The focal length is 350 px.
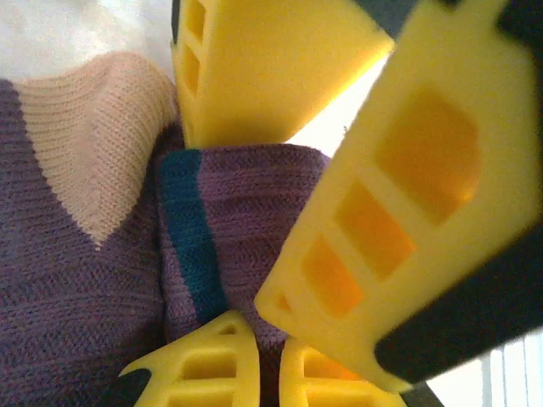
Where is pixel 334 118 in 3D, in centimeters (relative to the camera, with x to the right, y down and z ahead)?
(2.8, -3.8, 15.3)

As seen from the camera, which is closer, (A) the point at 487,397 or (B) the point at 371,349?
(B) the point at 371,349

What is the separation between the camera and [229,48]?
7.1cm

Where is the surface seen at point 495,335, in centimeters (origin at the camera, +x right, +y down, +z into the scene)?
(2.0, 1.2, 3.1)

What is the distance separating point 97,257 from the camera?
0.256ft

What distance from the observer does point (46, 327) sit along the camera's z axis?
0.069m

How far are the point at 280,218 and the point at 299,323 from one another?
2.6 centimetres

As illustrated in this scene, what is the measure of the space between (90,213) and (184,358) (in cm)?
4.0

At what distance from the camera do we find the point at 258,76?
0.258ft

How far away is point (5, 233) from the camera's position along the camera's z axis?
72mm

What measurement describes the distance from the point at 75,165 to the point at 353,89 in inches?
5.03

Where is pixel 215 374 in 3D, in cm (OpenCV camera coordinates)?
(-1.2, 3.6, 7.1)

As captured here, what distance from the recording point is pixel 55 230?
7.7 cm

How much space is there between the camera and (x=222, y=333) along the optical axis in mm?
79

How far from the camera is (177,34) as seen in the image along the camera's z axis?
0.083 m

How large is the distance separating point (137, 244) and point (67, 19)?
0.068 meters

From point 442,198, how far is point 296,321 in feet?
0.119

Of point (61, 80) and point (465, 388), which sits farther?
point (465, 388)

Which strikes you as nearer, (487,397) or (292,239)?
(292,239)

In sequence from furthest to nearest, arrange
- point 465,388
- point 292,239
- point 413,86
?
point 465,388 > point 292,239 > point 413,86

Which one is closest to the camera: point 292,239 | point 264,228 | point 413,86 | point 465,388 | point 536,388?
point 413,86

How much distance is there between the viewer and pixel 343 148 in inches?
1.67
